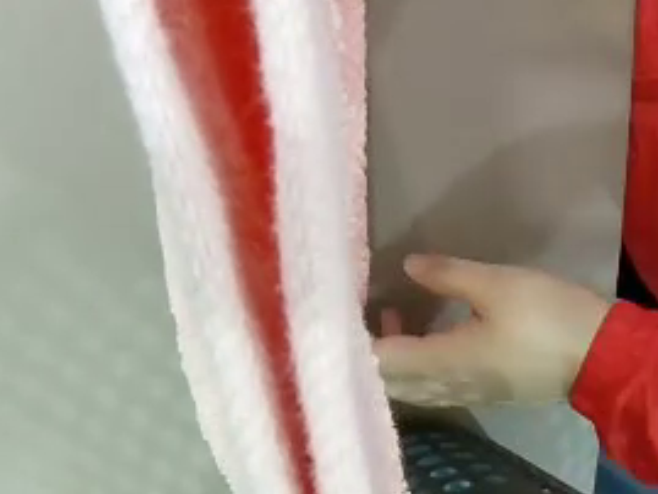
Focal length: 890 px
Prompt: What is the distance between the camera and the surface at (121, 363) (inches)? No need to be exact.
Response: Somewhere near 20 in.

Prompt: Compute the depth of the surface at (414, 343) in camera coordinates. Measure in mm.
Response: Roughly 475 mm.

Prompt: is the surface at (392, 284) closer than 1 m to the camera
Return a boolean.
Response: true

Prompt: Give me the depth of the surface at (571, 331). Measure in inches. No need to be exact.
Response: Roughly 18 in from the viewpoint.

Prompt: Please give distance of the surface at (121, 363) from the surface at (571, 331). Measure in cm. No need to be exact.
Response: Around 26 cm, point to point.

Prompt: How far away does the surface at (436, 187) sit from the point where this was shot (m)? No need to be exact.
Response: The camera is 0.53 m from the surface at (436, 187).

